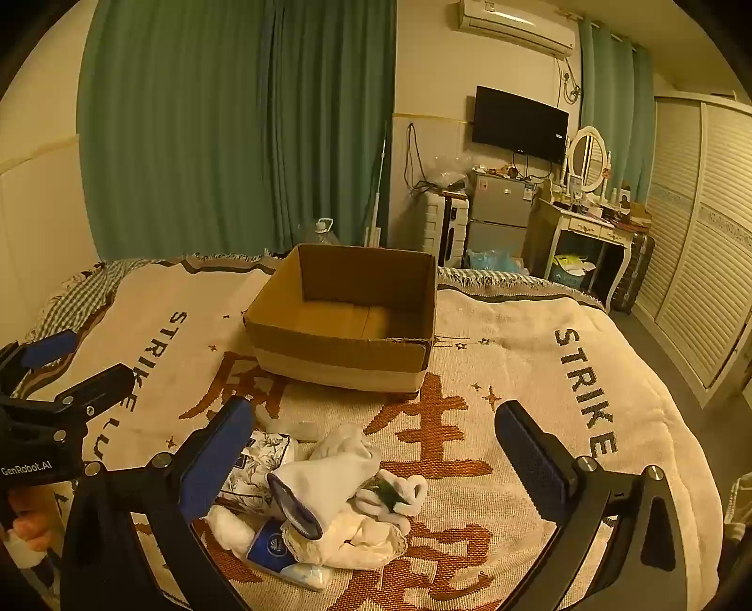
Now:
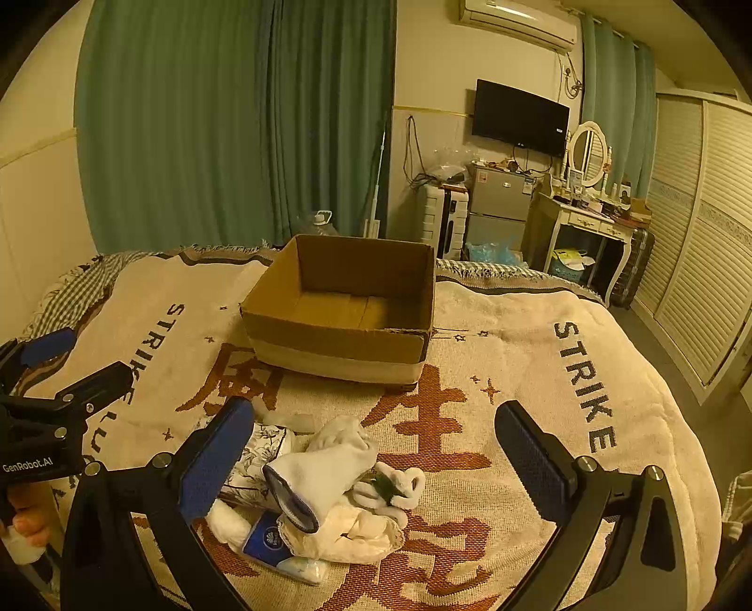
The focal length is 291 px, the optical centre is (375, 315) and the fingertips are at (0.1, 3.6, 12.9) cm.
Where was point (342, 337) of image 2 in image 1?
[345, 346]
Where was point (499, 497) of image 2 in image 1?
[500, 503]
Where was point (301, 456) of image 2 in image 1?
[306, 464]
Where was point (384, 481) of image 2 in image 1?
[387, 488]
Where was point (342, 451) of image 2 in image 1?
[346, 459]
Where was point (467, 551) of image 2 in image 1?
[469, 557]
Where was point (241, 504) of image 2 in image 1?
[245, 511]
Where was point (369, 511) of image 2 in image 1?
[372, 518]
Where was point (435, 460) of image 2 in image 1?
[437, 468]
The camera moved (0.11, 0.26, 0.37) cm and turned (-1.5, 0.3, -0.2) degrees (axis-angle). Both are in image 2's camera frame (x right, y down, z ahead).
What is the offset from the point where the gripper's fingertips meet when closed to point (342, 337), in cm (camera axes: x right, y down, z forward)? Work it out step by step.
Same point in image 1: (345, 346)
Lens distortion: small
With the camera's turn undone = (345, 346) rotated by (1.5, -0.3, 0.2) degrees = (343, 338)
Disparity in x = 343 − 342 = 1 px, too small to triangulate
Depth ≈ 30.0 cm
Right of the camera = (x − centre x) × depth ÷ focal length = (342 − 375) × 30.0 ÷ 291 = -3.4 cm
Down from the camera = (y − centre y) × depth ÷ focal length = (337 − 315) × 30.0 ÷ 291 = 2.3 cm
From the fingertips = (right, down, depth) − fingertips = (-3.4, 2.3, 30.0) − (0.1, 3.6, 12.9) = (-3.5, -1.3, 17.1) cm
If I closed now, would that point be between the fingertips? no
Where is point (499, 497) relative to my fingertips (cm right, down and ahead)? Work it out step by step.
Same point in image 1: (500, 503)
Lens distortion: too large to triangulate
Depth ≈ 24.6 cm
Right of the camera ≈ 13.3 cm
Down from the camera ≈ 19.5 cm
From the fingertips = (right, down, depth) − fingertips = (13.3, 19.5, 24.6) − (0.1, 3.6, 12.9) = (13.2, 15.9, 11.7) cm
If I closed now, would that point be between the fingertips? no
